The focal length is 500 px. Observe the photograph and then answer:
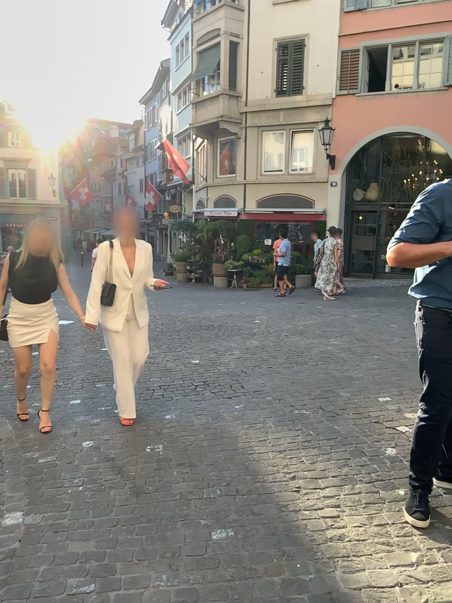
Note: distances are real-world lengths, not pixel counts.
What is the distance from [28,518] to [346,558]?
155cm

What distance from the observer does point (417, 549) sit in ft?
7.10

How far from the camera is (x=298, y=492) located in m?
2.72

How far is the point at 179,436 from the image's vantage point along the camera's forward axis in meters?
3.60

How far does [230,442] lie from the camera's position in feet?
11.3

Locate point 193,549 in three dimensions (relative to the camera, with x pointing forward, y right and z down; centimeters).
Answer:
(221, -14, 112)

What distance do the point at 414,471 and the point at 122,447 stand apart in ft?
6.25

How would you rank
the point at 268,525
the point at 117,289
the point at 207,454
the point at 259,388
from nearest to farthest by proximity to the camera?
the point at 268,525
the point at 207,454
the point at 117,289
the point at 259,388

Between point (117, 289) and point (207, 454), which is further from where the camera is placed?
point (117, 289)

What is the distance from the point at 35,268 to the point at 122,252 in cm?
63

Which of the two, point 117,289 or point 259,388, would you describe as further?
point 259,388

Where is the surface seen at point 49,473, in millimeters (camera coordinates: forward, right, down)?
(3045, -1067, 1084)

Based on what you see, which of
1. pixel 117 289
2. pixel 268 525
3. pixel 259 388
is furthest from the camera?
pixel 259 388

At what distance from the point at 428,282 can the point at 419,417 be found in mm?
663

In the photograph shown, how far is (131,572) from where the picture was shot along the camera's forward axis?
6.74 feet

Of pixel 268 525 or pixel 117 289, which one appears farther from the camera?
pixel 117 289

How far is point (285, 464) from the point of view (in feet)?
10.1

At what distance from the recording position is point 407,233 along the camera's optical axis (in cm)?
233

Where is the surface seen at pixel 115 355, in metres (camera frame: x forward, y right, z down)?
(3.80, -0.83, 0.46)

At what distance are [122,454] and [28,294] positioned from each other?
135 centimetres

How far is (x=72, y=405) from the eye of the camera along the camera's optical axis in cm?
436

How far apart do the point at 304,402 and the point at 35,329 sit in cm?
222

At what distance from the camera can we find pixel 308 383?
4.72 m
